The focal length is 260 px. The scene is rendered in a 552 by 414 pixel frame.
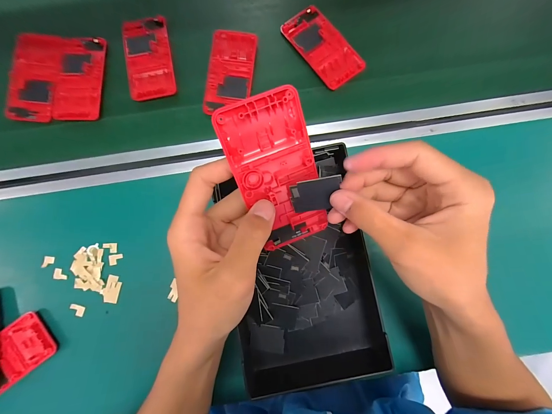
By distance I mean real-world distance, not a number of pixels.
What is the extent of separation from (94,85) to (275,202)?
0.338 metres

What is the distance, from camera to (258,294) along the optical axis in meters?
0.302

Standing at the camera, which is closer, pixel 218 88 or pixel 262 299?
pixel 262 299

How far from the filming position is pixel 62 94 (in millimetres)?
355

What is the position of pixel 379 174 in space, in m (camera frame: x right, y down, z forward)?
(0.080, -0.025, 0.201)

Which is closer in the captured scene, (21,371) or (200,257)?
(200,257)

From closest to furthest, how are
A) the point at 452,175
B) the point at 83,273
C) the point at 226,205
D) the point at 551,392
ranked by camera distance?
the point at 452,175 < the point at 226,205 < the point at 83,273 < the point at 551,392

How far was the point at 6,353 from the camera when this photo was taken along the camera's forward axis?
32.0 cm

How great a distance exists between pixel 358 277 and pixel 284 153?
211 mm

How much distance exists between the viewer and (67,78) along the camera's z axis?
361 millimetres

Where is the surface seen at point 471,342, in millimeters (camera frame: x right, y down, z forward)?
(165, 114, 219)

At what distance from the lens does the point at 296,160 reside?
0.197m

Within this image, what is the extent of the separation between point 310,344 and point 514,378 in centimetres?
20.0

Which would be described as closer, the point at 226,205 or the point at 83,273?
the point at 226,205

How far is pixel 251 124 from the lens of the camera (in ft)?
0.609

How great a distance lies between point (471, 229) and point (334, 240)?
153mm

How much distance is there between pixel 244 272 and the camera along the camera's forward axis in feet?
0.582

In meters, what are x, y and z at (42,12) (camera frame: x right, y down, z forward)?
(-0.476, -0.397, 0.531)

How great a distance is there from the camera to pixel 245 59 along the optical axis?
36.6 centimetres

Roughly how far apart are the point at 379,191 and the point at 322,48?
25.5 centimetres

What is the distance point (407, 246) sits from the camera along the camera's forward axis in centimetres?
17.3

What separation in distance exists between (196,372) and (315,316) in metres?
0.155

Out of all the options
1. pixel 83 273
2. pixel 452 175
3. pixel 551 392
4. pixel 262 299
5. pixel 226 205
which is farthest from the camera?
pixel 551 392
